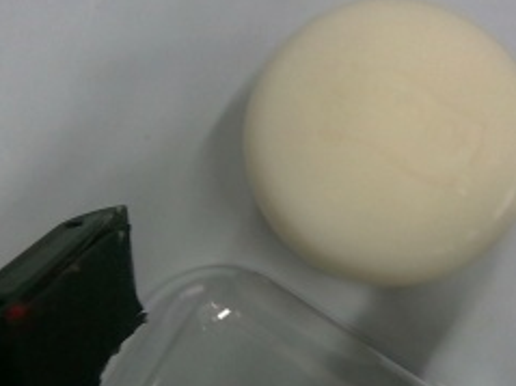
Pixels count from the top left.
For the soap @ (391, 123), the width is 6 cm.
